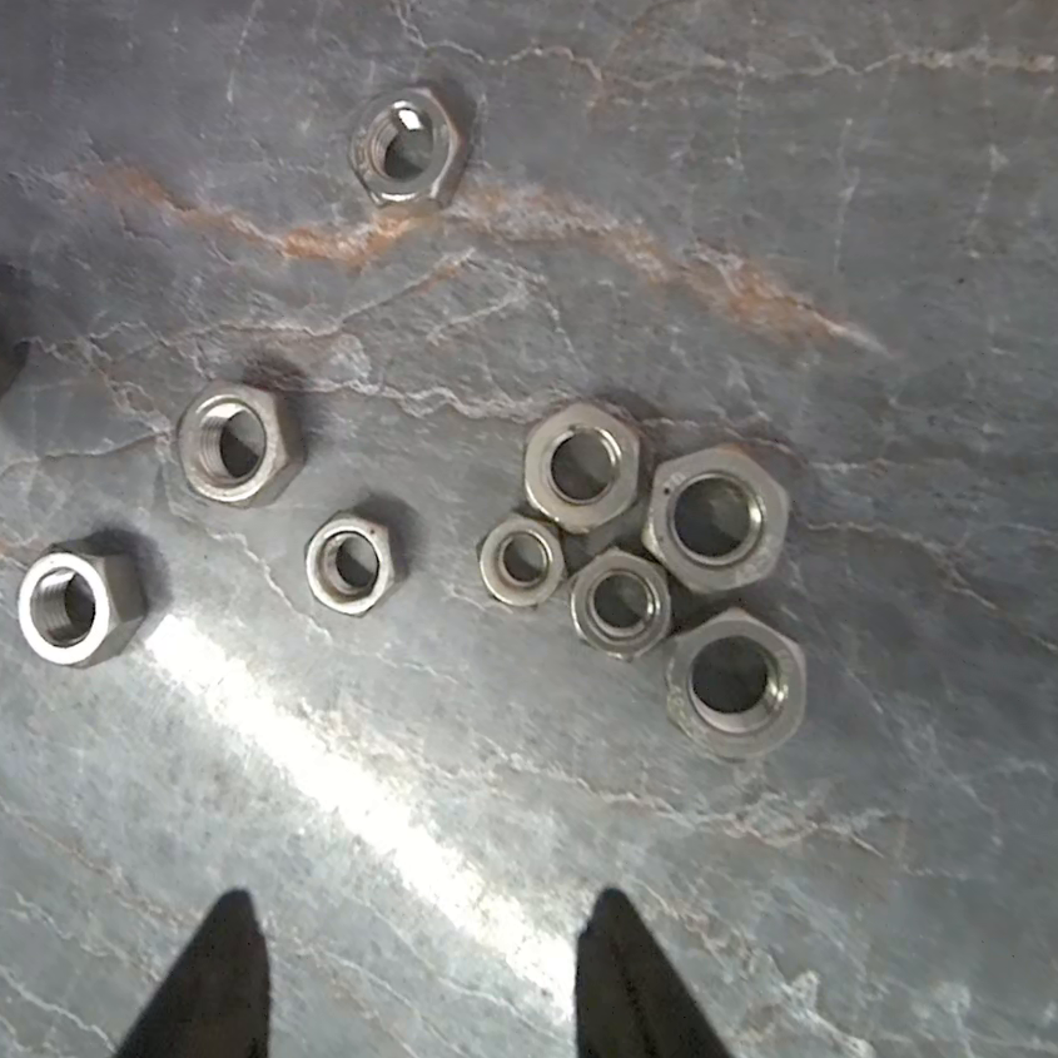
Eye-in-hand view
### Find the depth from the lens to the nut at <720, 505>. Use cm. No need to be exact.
16cm

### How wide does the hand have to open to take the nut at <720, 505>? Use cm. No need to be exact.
2cm

